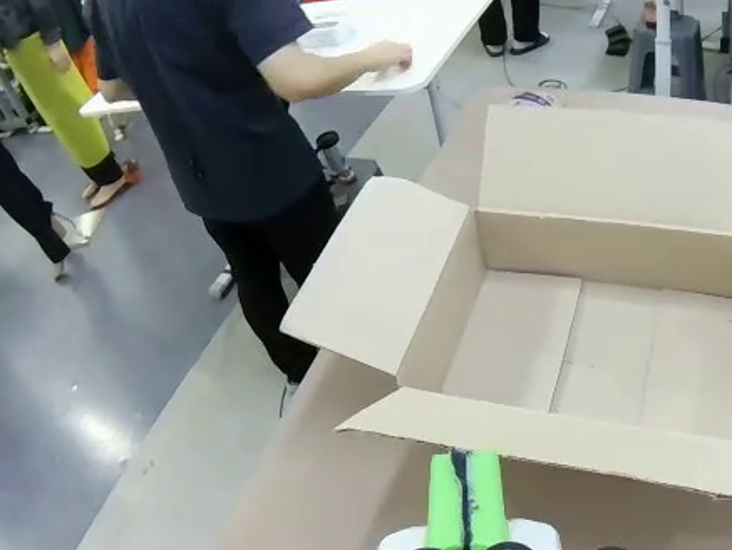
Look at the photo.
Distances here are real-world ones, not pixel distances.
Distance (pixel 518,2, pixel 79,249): 2.5m
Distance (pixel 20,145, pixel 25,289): 2.1m
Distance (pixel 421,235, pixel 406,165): 1.9m
